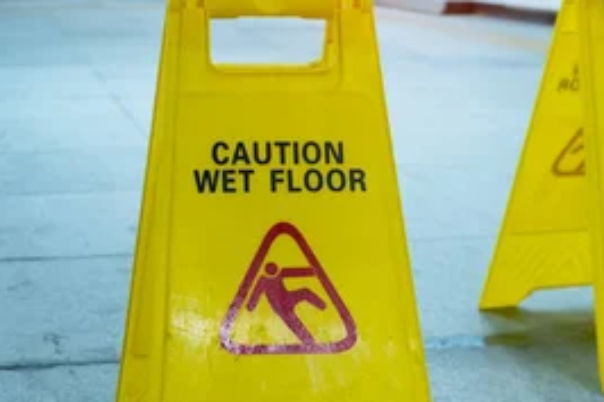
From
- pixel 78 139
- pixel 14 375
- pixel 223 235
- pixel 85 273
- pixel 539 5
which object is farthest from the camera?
pixel 539 5

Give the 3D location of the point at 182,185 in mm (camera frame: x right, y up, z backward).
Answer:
(-171, 23, -2090)

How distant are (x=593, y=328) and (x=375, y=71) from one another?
5.07 feet

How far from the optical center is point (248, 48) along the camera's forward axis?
1071 centimetres

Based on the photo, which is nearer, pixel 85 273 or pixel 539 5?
pixel 85 273

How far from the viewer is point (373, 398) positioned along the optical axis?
2.03m

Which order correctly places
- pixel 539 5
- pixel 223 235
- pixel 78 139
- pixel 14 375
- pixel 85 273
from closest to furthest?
pixel 223 235
pixel 14 375
pixel 85 273
pixel 78 139
pixel 539 5

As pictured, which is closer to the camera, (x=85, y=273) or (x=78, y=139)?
(x=85, y=273)

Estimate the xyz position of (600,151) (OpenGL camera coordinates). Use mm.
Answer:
(637, 107, -3024)

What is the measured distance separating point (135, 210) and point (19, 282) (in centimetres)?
104

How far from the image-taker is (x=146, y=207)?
2.63 metres

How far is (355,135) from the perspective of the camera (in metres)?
2.10

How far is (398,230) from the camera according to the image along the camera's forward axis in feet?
6.83

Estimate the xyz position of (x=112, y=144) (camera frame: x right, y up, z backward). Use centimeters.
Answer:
(-84, 25, -648)

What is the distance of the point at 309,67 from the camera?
2.13m

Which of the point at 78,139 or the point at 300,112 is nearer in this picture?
the point at 300,112

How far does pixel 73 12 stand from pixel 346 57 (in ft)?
49.2

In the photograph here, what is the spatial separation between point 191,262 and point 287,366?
20 centimetres

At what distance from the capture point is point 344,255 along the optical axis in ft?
6.80

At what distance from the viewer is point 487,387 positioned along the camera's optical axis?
2.98 meters

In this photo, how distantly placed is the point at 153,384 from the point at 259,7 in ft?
1.87

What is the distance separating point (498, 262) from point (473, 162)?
235 cm

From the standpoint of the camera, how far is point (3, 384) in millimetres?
3072
